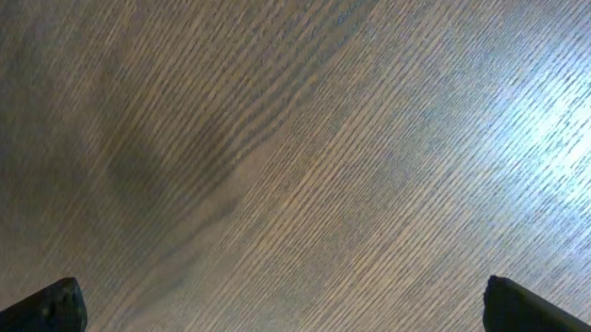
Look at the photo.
[INFO] the surface at <117, 260> observed depth: 21.5 centimetres.
[INFO] est. distance the surface at <296, 169> to the surface at <436, 276>: 9.2 centimetres.
[INFO] sensor-to-surface at <516, 312> distance: 8.3 centimetres.
[INFO] depth reading for the surface at <455, 301>: 21.4 centimetres.
[INFO] the surface at <436, 276> distance from viewpoint: 21.1 centimetres.
[INFO] the surface at <296, 169> camera depth: 20.0 centimetres.
[INFO] point-to-point distance the surface at <275, 181>–the surface at <516, 312>: 13.2 centimetres.
